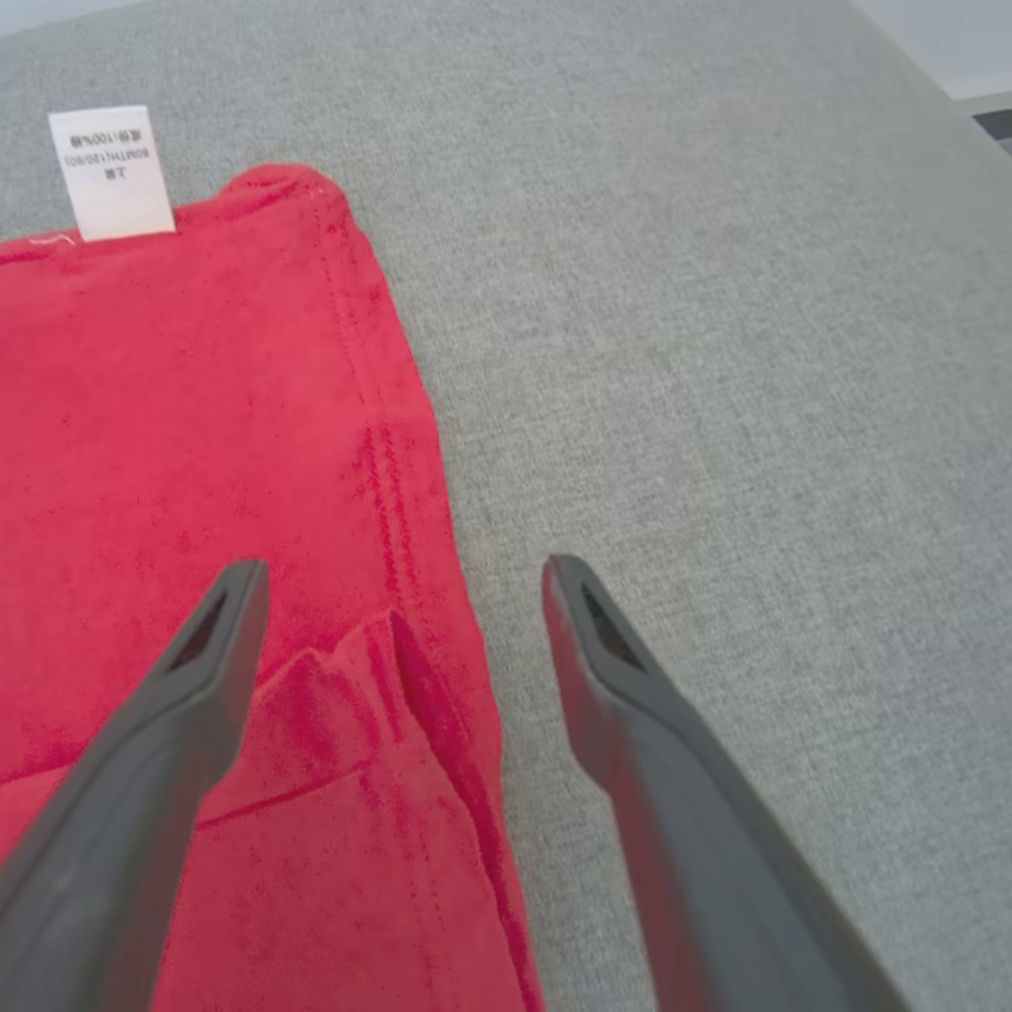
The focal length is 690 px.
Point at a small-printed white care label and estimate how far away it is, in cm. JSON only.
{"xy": [104, 142], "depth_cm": 18.6}
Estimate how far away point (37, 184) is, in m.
0.228
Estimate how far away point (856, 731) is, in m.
0.153
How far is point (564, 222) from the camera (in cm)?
21.1
